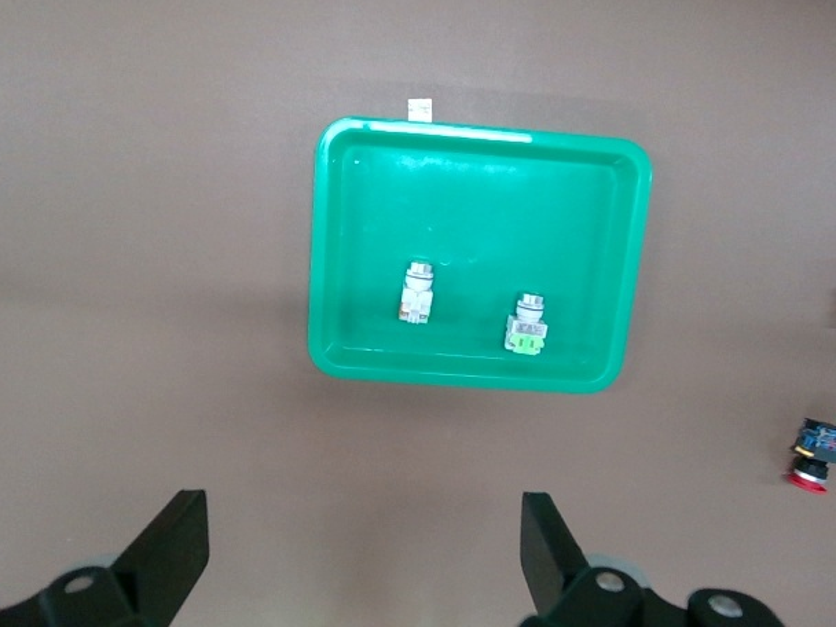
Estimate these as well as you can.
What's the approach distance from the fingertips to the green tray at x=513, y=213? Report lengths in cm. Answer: 40.6 cm
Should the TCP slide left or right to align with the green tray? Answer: Right
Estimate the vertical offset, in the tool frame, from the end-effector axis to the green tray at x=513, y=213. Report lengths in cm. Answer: 12.1 cm up
